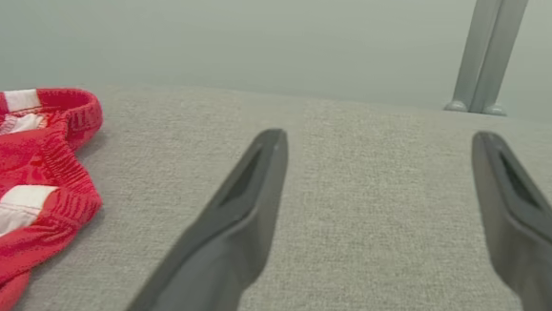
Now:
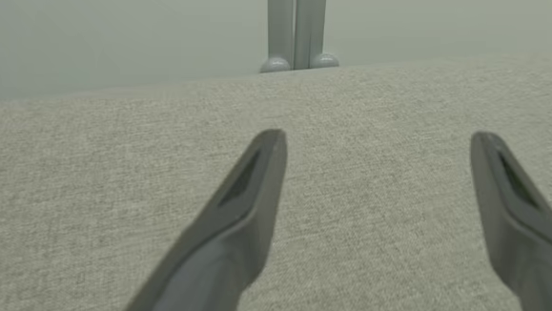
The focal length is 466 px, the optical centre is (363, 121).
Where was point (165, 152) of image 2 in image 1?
[421, 147]
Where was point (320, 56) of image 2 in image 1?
[493, 106]
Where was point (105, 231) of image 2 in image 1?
[400, 178]
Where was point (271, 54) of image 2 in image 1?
[454, 98]
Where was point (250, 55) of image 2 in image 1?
[437, 96]
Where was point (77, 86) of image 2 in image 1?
[314, 95]
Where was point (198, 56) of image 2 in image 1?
[400, 90]
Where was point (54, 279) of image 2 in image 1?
[382, 193]
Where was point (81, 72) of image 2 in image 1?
[319, 86]
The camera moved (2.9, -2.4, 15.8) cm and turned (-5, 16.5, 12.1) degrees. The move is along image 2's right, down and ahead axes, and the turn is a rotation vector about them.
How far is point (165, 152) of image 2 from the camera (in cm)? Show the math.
Same point in image 1: (421, 147)
Lens distortion: small
Corrected for the turn = (421, 147) rotated by (5, -16.5, -12.1) degrees = (287, 108)
Disparity in x = 287 - 165 = 122 px
Pixels from centre = 287 - 363 = -76 px
Depth = (focal length × move right - pixels from centre × move ahead) / disparity = (466 × 2.9 - (-76) × 15.8) / 122 = (1351.4 - (-1200.8)) / 122 = 2552.2 / 122 = 20.9 cm
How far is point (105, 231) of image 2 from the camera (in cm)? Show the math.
Same point in image 1: (400, 178)
Lens distortion: small
Corrected for the turn = (400, 178) rotated by (5, -16.5, -12.1) degrees = (272, 143)
Disparity in x = 272 - 105 = 167 px
Pixels from centre = 272 - 363 = -91 px
Depth = (focal length × move right - pixels from centre × move ahead) / disparity = (466 × 2.9 - (-91) × 15.8) / 167 = (1351.4 - (-1437.8)) / 167 = 2789.2 / 167 = 16.7 cm
